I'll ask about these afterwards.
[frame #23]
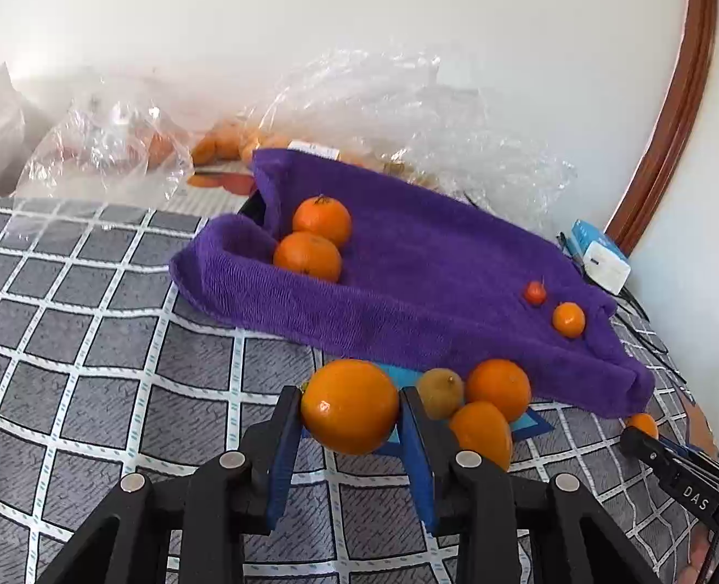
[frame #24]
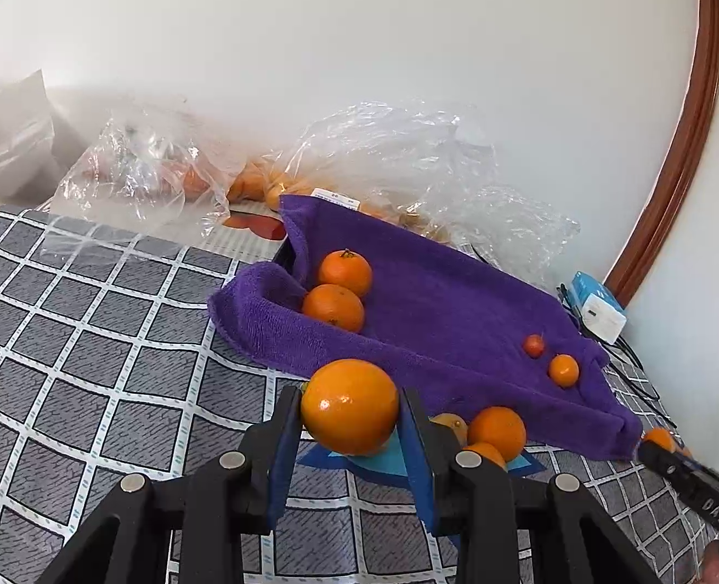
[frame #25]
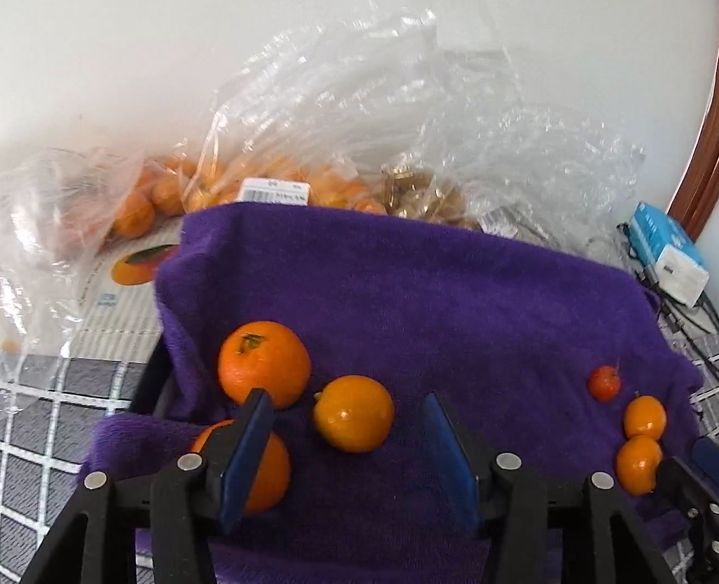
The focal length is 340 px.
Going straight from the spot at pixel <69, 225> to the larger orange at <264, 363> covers 0.182 meters.
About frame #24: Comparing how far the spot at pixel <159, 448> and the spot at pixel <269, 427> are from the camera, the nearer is the spot at pixel <269, 427>.
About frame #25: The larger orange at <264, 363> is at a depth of 0.134 meters.
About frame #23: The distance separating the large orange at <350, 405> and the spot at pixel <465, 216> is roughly 0.296 meters.
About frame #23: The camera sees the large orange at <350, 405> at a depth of 0.097 meters.
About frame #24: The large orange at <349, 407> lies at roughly 0.098 meters from the camera.
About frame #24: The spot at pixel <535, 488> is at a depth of 0.065 meters.
